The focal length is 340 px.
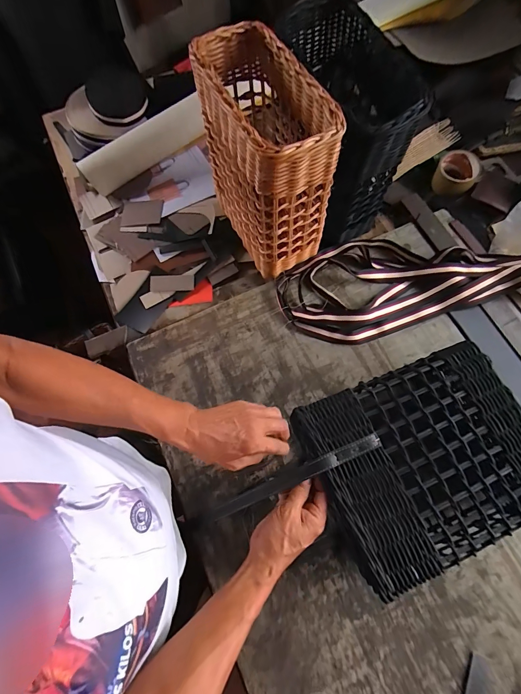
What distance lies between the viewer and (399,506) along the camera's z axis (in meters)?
0.428

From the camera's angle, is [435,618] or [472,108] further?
[472,108]

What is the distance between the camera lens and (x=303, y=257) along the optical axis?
65.8 centimetres

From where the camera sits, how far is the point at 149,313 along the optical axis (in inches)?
27.63

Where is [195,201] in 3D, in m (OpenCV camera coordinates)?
(-0.150, -0.337, 0.790)

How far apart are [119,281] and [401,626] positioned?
2.568 feet

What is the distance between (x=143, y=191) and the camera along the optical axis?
80.9 cm

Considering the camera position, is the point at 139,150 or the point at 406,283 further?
the point at 139,150

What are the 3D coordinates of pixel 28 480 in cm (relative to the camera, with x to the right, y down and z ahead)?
(-16.2, 9.3, 23.7)

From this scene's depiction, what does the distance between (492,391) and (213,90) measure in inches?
22.62

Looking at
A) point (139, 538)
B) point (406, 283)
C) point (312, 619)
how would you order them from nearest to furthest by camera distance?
point (139, 538), point (312, 619), point (406, 283)

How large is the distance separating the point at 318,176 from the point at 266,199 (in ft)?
0.259

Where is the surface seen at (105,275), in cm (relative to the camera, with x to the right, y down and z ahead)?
(-34.0, -15.8, 74.7)

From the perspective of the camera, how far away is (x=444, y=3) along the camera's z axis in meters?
0.918

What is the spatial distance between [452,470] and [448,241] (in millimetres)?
503

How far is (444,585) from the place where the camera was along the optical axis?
19.97 inches

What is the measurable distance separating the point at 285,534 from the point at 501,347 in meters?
0.537

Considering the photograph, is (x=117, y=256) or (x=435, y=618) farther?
(x=117, y=256)

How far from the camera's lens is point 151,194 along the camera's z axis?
79.8cm

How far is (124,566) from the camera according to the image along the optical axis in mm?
288

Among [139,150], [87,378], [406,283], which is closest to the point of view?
[87,378]

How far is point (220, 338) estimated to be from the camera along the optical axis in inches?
25.78

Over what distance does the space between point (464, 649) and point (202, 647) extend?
401mm
